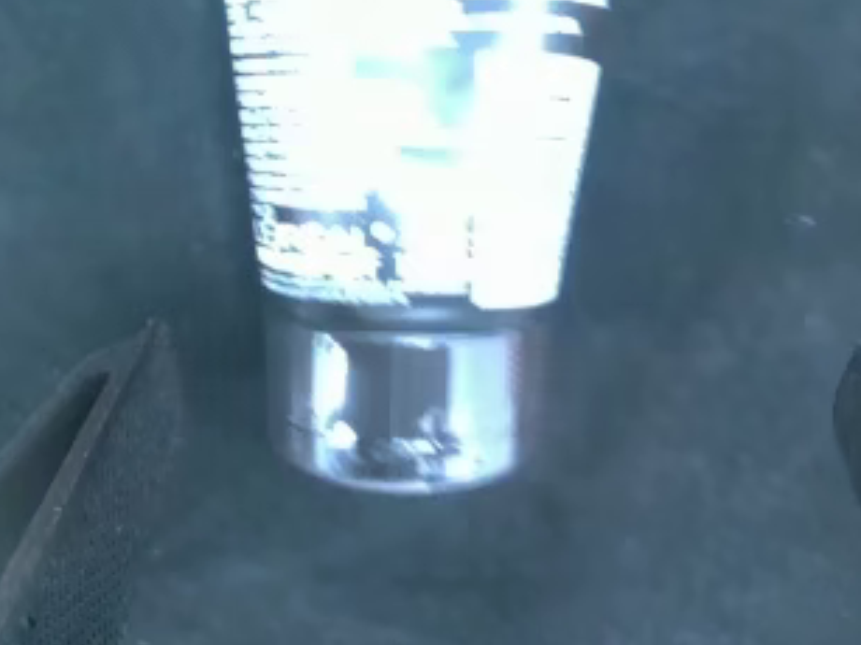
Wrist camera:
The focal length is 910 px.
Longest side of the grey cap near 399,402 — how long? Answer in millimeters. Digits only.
43

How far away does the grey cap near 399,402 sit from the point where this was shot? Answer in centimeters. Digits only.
14.2

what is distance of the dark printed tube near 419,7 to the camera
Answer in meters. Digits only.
0.130

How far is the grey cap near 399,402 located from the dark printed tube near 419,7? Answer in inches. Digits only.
2.3

